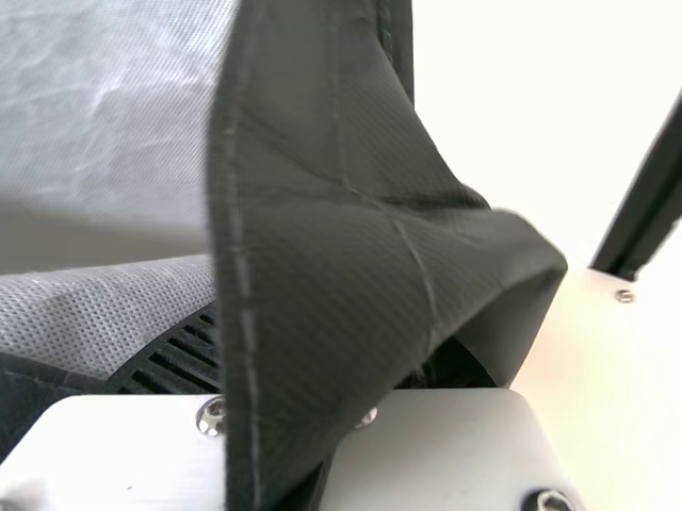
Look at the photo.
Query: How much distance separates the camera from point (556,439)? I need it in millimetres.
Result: 336 millimetres
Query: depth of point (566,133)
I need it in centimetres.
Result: 32.2 centimetres
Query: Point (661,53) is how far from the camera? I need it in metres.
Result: 0.250 metres
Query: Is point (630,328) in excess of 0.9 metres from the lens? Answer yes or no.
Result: no
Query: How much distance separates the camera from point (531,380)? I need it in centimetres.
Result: 36.5 centimetres
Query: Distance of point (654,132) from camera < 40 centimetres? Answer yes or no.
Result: yes
